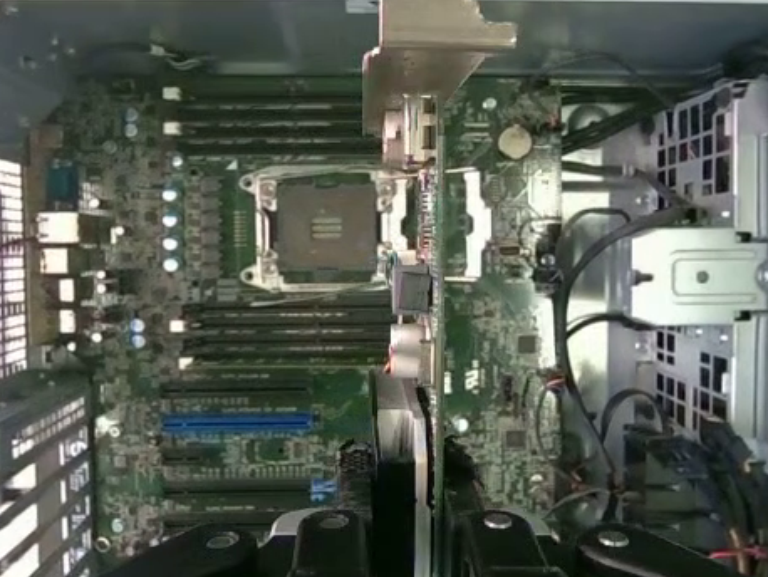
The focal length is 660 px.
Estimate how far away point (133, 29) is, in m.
0.301
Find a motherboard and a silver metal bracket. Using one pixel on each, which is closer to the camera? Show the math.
Motherboard: at (227, 321), depth ≈ 39.5 cm
Silver metal bracket: at (700, 275), depth ≈ 32.5 cm
Depths: 32.5 < 39.5
Closer: silver metal bracket
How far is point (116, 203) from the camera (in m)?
0.393
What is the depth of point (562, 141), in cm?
41.0
